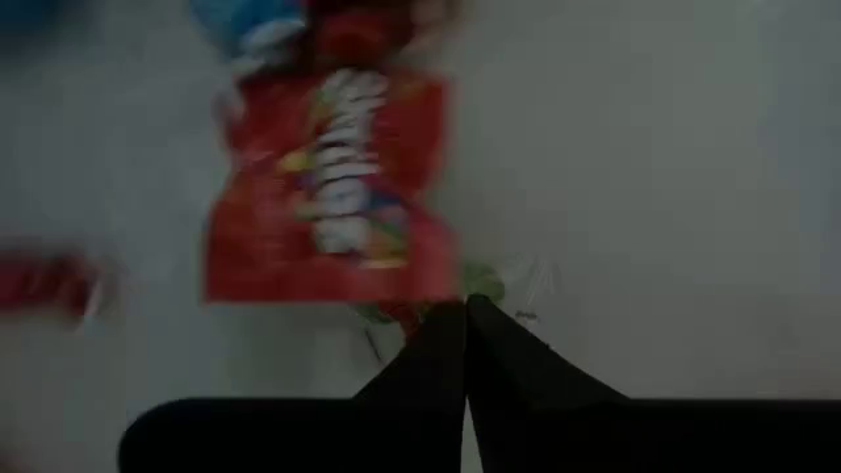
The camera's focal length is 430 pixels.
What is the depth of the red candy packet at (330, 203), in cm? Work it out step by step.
Actual size ≈ 5.8 cm
Opposite edges: (330, 74), (330, 300)
Size in the image = 300 - 74 = 226 px
Distance = focal length · actual size / size in the image = 430 · 5.8 / 226 = 11.0 cm
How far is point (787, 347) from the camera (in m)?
0.147
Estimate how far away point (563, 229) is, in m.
0.140
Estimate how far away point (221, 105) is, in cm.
13.1
